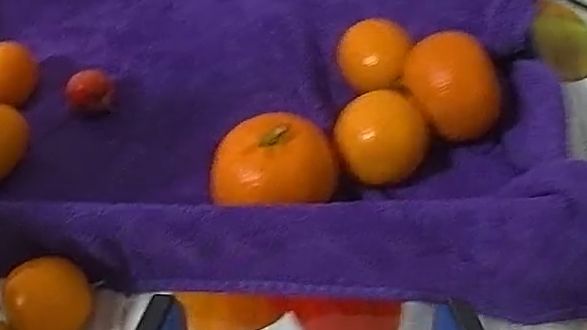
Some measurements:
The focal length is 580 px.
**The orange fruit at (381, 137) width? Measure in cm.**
approx. 3.2 centimeters

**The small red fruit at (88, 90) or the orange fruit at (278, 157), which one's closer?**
the orange fruit

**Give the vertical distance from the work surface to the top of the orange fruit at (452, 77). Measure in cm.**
approx. 4.2 centimeters

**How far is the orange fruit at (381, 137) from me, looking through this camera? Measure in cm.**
approx. 19.9 centimeters

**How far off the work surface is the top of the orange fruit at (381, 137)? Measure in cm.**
approx. 3.3 centimeters

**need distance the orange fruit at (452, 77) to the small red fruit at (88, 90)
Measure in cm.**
approx. 16.6 centimeters

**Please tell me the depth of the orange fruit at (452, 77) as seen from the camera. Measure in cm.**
approx. 20.1 centimeters

